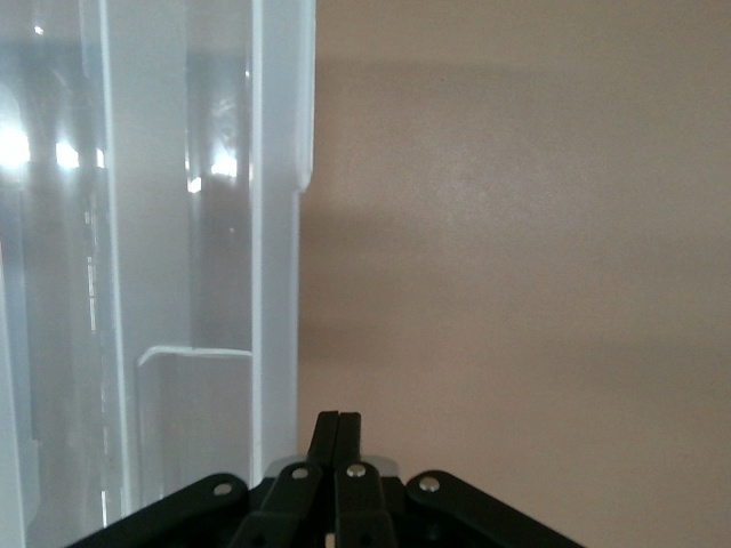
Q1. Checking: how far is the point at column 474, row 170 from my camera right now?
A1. 305 mm

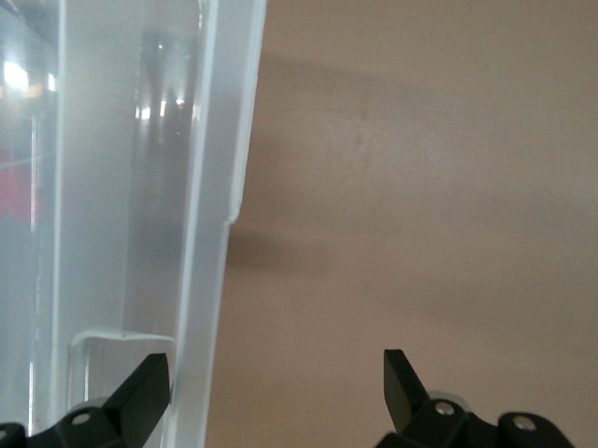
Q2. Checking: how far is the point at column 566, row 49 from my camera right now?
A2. 296 mm

